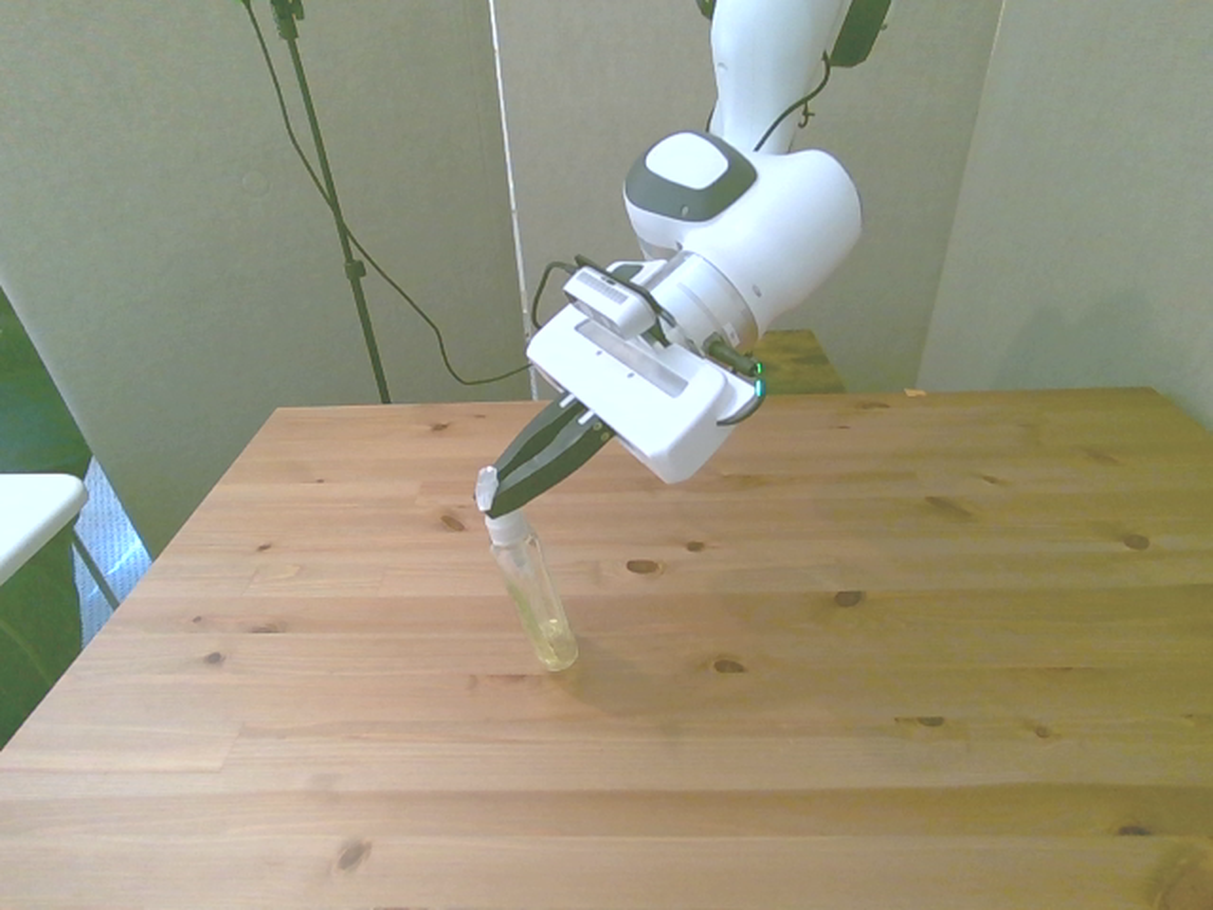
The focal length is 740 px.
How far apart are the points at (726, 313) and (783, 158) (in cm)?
13.0
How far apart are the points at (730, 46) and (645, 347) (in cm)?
31.8
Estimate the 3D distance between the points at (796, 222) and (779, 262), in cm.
2.9
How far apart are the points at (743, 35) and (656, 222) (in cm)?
22.5
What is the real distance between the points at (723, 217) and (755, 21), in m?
0.240
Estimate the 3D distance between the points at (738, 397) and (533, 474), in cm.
15.0
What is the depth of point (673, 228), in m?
0.542
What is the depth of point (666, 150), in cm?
54.1
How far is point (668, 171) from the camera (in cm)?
53.1
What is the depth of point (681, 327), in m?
0.497
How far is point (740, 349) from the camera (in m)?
0.522
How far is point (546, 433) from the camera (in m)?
0.529
